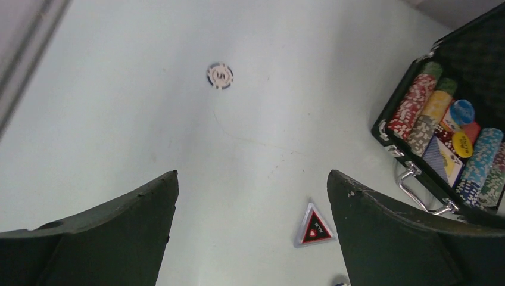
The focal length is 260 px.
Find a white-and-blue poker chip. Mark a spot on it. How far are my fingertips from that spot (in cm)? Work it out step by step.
Where the fingertips would meet: at (251, 176), depth ≈ 14.9 cm
White-and-blue poker chip: at (220, 74), depth ≈ 39.3 cm
Ahead = object depth − fingertip depth = 39.3 − 14.9 = 24.4 cm
Right of the fingertips ≈ -5.1 cm
Down from the fingertips ≈ -12.5 cm
Straight-line distance = √(ahead² + right² + down²) = √(24.4² + (-5.1)² + (-12.5)²) = 27.9 cm
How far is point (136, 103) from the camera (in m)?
0.35
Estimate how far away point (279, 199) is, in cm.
39.4
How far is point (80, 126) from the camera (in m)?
0.33
